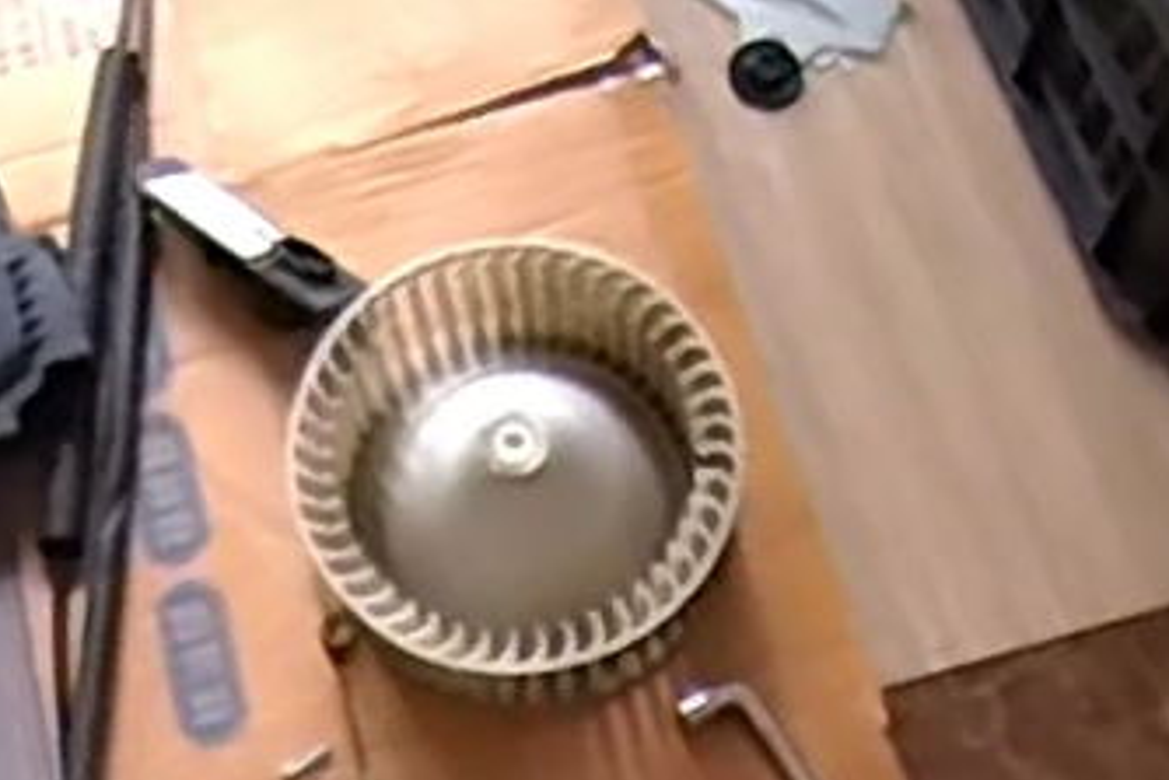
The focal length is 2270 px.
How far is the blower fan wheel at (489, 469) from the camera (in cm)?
76.3
